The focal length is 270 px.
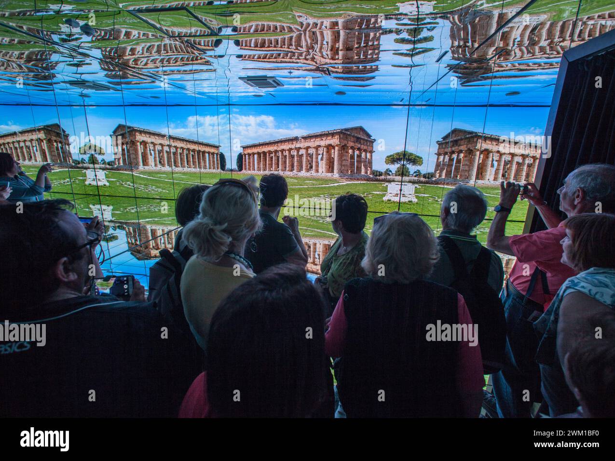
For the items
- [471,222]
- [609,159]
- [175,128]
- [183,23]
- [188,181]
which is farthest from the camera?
[188,181]

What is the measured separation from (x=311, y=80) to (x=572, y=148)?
3203 millimetres

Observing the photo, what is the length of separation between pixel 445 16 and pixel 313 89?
105 inches

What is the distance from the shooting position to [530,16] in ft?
6.65

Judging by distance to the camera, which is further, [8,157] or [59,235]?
[8,157]

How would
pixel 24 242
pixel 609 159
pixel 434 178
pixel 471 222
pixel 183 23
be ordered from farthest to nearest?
pixel 434 178 → pixel 183 23 → pixel 609 159 → pixel 471 222 → pixel 24 242

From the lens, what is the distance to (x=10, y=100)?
5825 mm

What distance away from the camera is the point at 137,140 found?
25.0ft

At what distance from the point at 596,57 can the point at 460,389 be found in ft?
6.07

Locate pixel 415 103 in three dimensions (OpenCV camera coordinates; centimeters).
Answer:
(157, -185, 399)

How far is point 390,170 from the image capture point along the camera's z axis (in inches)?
171

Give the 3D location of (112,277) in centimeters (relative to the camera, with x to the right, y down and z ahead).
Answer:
(-75, 18, 105)

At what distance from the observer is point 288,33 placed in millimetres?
2453

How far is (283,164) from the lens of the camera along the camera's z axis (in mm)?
5559

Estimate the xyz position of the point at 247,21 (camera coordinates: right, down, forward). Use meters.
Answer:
(-0.51, -1.75, 2.30)

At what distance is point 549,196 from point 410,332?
161cm

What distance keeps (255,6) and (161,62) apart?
2017 mm

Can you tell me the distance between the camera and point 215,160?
6.75 meters

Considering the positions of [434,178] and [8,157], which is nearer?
[8,157]

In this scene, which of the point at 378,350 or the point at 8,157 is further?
the point at 8,157

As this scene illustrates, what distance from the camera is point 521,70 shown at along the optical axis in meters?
3.23

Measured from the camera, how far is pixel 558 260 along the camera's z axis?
114 centimetres

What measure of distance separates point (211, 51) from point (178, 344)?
10.6 ft
